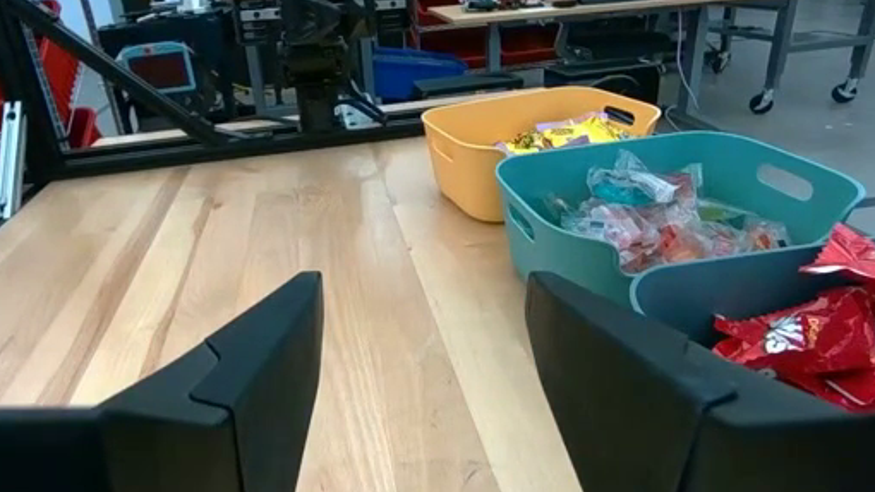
<question>How far does the dark teal bin at <740, 162> lie from the point of view of this shot in mm? Reply in plain English.</question>
<answer>425 mm or so.</answer>
<question>Is the dark teal bin at <740, 162> positioned to the left or right of the gripper in this frame? Reply in plain English.</question>
<answer>Hmm, right.</answer>
